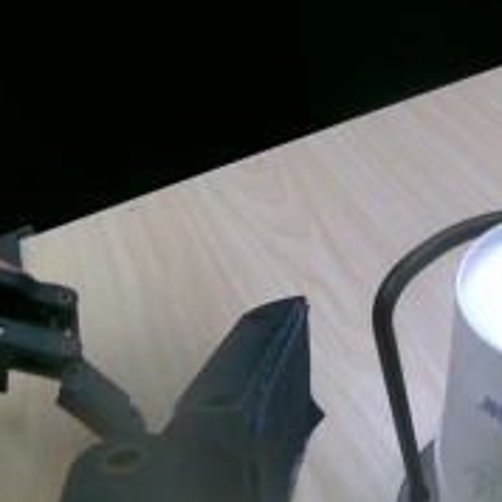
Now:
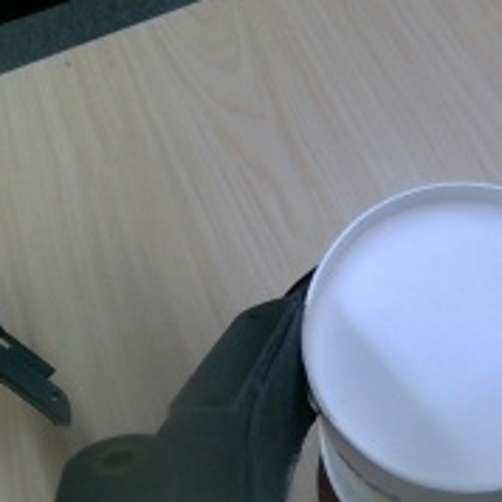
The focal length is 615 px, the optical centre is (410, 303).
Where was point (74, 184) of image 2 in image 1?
[136, 300]
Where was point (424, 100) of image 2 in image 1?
[453, 212]
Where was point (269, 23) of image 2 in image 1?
[310, 168]
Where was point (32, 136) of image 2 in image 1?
[98, 266]
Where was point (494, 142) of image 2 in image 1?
out of view
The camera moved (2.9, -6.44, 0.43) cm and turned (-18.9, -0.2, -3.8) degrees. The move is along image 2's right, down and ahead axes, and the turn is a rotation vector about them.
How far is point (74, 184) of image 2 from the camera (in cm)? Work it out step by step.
In image 1: (136, 300)
Lens distortion: small
With the camera's turn undone = (136, 300) rotated by (18.9, 0.2, 3.8) degrees = (129, 69)
Parallax in y = 69 - 184 = -115 px
Pixels from centre = 69 - 303 = -234 px
Depth = (focal length × move down - pixels from centre × move ahead) / parallax = (615 × (-6.44) - (-234) × 0.43) / (-115) = (-3960.6 - (-100.62)) / (-115) = -3859.98 / (-115) = 33.6 cm
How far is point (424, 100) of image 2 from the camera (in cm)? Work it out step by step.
In image 1: (453, 212)
Lens distortion: small
With the camera's turn undone = (453, 212) rotated by (18.9, 0.2, 3.8) degrees = (474, -11)
Parallax in y = -11 - 100 = -111 px
Pixels from centre = -11 - 303 = -314 px
Depth = (focal length × move down - pixels from centre × move ahead) / parallax = (615 × (-6.44) - (-314) × 0.43) / (-111) = (-3960.6 - (-135.02)) / (-111) = -3825.58 / (-111) = 34.5 cm
